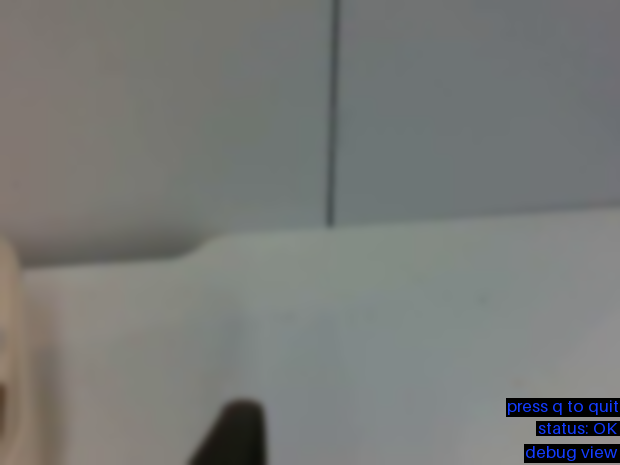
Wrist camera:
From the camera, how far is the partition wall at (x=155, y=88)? approximately 58.8 centimeters
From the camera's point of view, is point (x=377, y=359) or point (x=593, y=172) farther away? point (x=593, y=172)
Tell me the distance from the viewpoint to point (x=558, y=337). approximately 63.3 centimeters
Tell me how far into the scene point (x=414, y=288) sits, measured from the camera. approximately 67.5 centimeters
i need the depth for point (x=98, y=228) approximately 69.7 centimeters
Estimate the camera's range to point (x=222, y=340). approximately 62.9 centimeters
